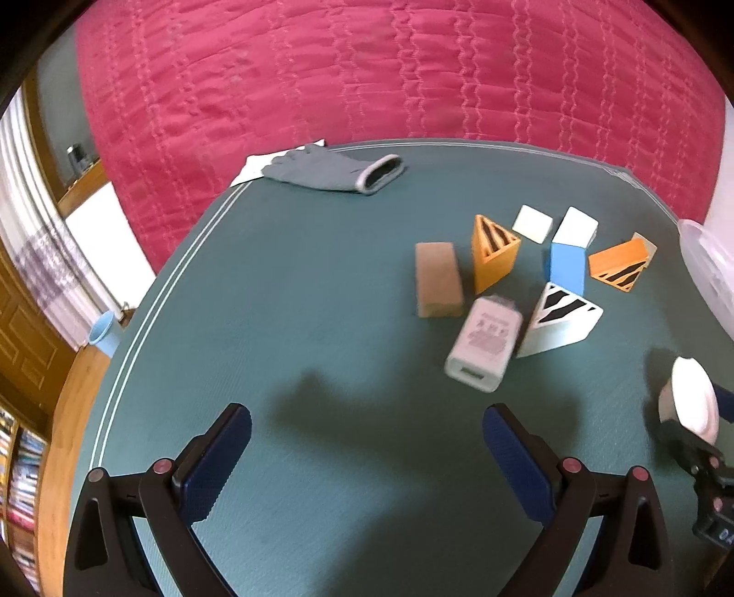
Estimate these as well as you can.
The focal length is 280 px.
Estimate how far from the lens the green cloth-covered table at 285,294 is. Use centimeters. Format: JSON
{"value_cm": 20.1}
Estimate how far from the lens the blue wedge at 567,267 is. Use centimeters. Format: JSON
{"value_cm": 16.4}
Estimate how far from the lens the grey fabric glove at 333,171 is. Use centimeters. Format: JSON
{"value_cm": 29.6}
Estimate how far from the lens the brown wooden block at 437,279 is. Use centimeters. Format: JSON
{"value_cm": 17.3}
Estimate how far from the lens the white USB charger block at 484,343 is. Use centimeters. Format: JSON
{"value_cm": 13.3}
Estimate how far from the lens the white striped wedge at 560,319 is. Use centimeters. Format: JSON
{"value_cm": 12.5}
